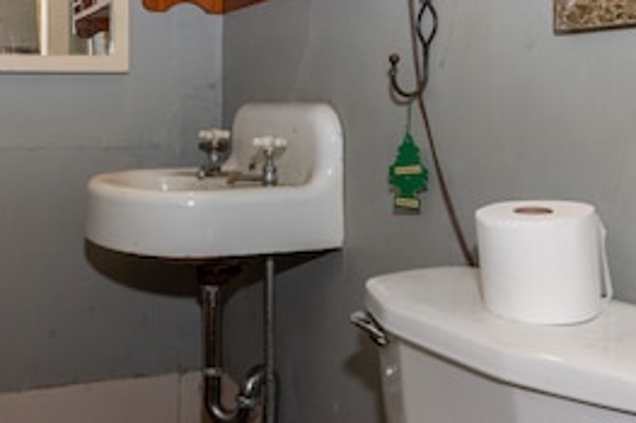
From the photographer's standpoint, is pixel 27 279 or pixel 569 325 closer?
pixel 569 325

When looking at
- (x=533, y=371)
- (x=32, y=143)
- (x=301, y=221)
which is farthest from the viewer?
(x=32, y=143)

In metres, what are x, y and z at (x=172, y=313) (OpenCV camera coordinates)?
(-0.41, 0.28, 2.04)

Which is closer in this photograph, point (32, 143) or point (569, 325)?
point (569, 325)

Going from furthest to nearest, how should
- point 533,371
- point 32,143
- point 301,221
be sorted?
point 32,143 → point 301,221 → point 533,371

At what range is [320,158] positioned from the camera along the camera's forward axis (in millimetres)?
1521

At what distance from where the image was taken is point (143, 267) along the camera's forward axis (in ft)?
6.54

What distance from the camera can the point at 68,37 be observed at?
1800mm

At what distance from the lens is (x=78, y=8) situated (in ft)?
5.94

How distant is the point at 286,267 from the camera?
5.80 feet

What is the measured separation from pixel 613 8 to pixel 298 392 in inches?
43.1

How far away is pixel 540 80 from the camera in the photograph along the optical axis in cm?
107

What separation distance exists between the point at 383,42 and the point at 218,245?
0.48m

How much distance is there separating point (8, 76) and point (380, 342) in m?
1.24

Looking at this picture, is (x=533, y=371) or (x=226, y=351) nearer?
(x=533, y=371)

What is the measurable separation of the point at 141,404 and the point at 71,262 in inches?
17.4

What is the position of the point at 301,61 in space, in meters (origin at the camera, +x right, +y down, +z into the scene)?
(-0.04, -0.33, 1.63)

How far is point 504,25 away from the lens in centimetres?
112

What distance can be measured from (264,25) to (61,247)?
2.58 ft

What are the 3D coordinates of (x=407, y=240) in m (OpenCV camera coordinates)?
(0.14, 0.04, 1.35)

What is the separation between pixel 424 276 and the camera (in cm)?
104

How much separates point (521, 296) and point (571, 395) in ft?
0.41

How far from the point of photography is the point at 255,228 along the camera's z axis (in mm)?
1433
